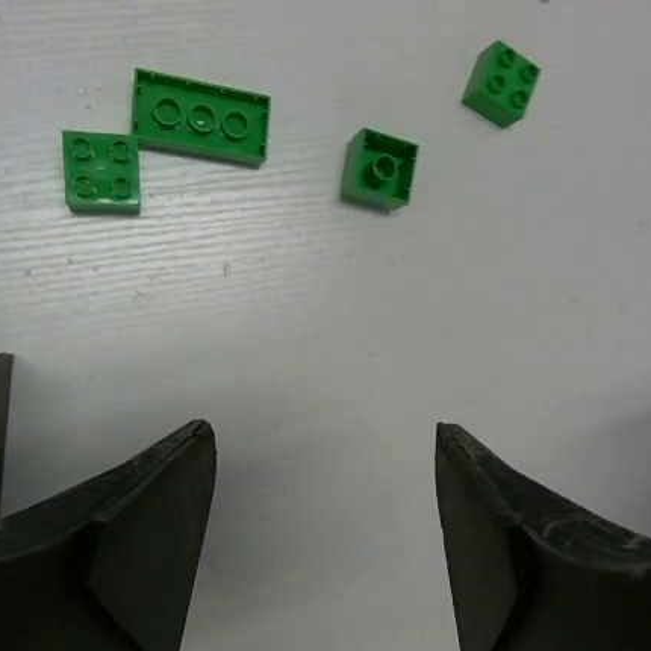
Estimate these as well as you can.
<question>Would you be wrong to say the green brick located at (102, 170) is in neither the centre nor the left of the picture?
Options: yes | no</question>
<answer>yes</answer>
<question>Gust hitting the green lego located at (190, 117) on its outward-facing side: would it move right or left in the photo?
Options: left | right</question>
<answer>right</answer>
